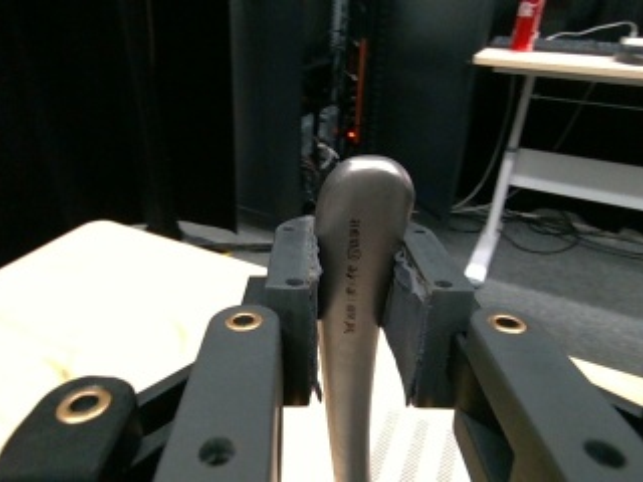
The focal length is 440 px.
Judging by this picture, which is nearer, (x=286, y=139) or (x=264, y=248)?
(x=286, y=139)

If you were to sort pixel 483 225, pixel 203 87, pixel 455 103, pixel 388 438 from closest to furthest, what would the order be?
pixel 388 438
pixel 203 87
pixel 455 103
pixel 483 225

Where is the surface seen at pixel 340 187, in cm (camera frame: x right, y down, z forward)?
(0.4, -1.1, 8.7)

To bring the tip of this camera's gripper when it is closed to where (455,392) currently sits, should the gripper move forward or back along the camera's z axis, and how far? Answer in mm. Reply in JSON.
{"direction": "back", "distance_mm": 36}

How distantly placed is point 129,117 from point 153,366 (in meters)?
1.148

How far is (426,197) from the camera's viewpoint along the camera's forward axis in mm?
1687

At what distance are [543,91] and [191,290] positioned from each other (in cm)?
161.8

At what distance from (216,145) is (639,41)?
132.7 cm

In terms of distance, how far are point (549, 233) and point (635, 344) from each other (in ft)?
2.057

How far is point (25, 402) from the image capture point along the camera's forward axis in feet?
1.125

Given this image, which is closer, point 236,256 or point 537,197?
point 236,256

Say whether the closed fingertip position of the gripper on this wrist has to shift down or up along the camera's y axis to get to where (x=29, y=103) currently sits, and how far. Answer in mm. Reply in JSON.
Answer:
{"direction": "up", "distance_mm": 364}

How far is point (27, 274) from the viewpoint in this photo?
1.608 feet

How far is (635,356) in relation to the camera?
124.7 centimetres

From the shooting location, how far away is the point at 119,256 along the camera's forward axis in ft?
1.708

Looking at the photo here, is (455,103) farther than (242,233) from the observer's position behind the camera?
No

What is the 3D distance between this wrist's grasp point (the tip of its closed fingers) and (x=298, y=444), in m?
0.249

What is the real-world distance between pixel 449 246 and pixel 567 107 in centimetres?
65.8

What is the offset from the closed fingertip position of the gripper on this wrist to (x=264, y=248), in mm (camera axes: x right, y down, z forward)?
(-226, 20, 1554)

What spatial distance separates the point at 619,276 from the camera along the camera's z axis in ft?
5.153

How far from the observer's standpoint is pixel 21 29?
3.454 ft

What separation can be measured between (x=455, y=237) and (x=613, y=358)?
691 millimetres

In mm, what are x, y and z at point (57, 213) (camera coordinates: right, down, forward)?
(-779, -80, 1266)

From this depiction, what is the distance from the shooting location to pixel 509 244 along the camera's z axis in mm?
1743

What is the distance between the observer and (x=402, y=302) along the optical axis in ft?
0.293

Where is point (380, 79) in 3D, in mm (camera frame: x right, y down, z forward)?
(243, -666, 1797)

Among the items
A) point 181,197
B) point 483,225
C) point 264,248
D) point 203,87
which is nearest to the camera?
point 203,87
